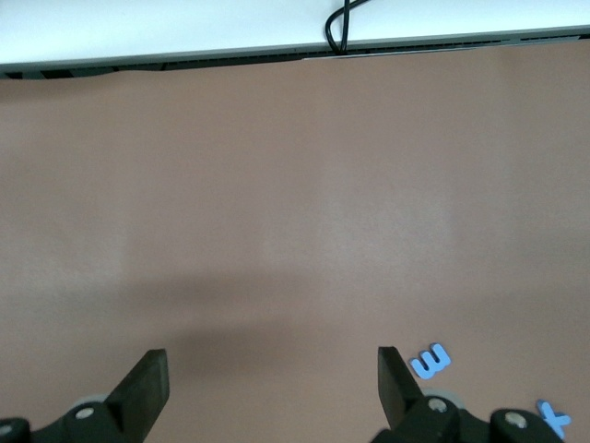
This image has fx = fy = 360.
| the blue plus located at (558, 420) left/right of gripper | Right |
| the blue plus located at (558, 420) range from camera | 36cm |
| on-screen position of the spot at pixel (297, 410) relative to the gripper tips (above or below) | Below |
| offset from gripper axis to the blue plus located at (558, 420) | Right: 28cm; down: 16cm |
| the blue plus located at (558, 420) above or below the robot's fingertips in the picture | Below |
